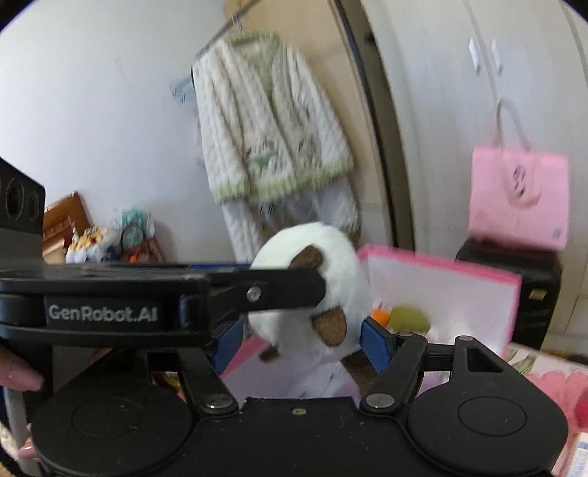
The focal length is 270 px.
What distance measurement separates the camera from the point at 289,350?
12.6 cm

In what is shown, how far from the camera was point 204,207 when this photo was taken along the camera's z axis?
4.660 ft

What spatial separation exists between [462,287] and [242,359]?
0.247 metres

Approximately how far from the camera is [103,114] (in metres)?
0.929

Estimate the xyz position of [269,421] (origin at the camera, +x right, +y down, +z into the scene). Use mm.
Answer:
(-6, 34, 51)

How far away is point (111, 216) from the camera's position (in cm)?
108.8

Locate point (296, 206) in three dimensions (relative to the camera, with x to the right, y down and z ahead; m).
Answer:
(-0.010, -0.277, 1.410)

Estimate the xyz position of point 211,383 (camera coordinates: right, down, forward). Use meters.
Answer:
(-0.023, 0.033, 0.065)

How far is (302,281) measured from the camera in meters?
0.114

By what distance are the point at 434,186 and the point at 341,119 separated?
0.486m

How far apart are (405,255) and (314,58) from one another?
41.48 inches

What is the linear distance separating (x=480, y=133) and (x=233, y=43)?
870mm

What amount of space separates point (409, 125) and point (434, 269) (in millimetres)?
699

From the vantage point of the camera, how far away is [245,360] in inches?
9.44

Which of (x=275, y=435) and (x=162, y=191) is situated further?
(x=162, y=191)

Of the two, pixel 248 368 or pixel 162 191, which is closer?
pixel 248 368

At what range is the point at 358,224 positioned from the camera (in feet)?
4.088

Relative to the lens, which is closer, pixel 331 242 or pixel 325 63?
pixel 331 242

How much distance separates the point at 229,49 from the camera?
2.340 ft

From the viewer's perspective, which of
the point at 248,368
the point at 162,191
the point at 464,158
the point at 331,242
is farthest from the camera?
the point at 162,191

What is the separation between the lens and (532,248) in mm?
549

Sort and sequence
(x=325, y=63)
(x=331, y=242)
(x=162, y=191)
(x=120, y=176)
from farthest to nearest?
(x=162, y=191) → (x=120, y=176) → (x=325, y=63) → (x=331, y=242)

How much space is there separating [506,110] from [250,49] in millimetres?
879
